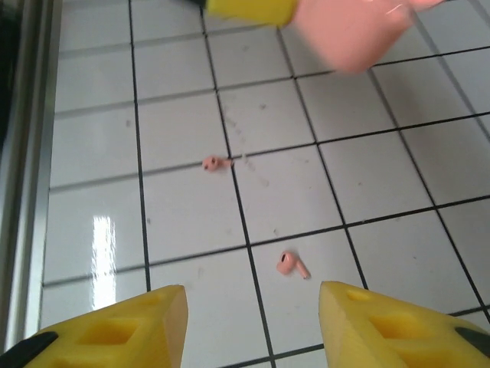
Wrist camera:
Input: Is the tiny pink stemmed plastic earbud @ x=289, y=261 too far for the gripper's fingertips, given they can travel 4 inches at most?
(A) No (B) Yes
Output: (B)
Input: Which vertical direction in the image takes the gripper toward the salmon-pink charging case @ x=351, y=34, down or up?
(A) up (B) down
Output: (A)
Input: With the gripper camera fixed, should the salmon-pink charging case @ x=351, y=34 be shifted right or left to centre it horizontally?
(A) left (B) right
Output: (A)
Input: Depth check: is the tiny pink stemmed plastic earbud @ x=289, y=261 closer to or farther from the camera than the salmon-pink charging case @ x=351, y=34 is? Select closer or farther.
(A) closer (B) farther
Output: (B)
